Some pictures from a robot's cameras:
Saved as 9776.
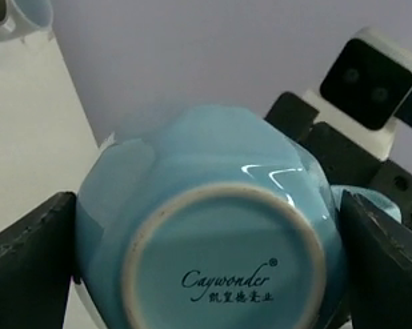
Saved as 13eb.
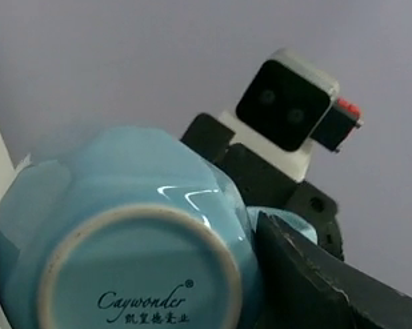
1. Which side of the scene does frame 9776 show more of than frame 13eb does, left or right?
left
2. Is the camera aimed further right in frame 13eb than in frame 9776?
yes
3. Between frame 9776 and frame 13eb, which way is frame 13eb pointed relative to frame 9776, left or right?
right
